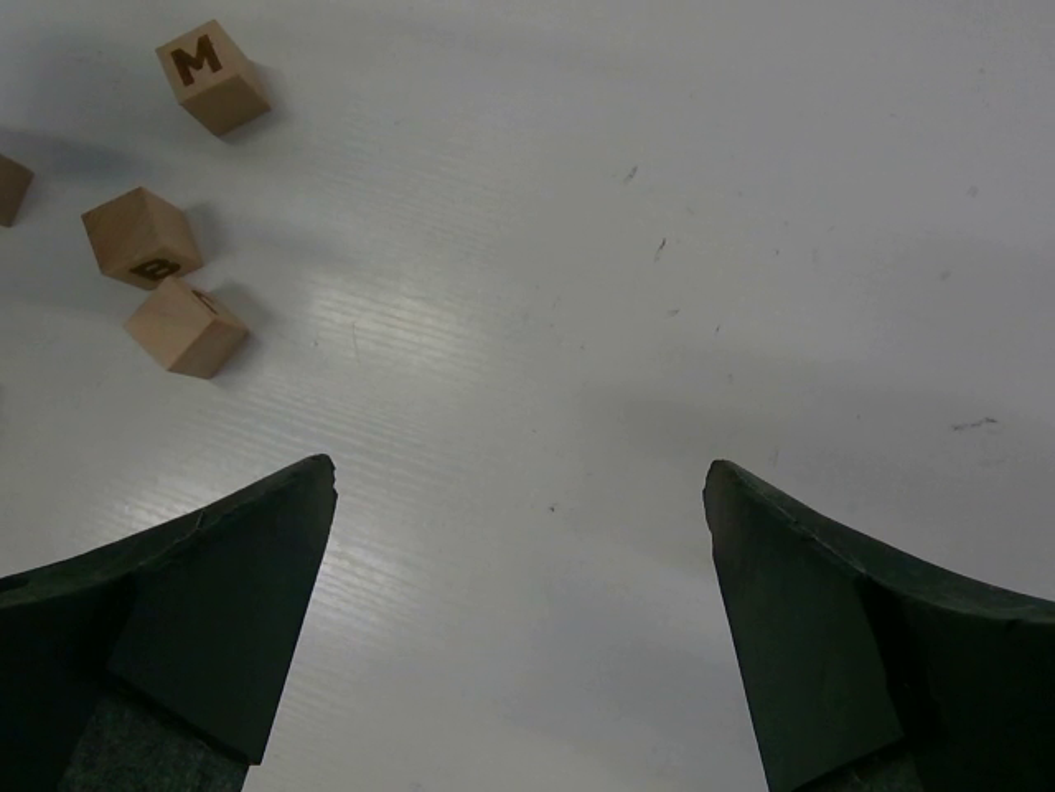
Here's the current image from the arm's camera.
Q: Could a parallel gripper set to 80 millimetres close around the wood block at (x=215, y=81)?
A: yep
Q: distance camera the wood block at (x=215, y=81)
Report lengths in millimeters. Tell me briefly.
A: Estimated at 274 millimetres.
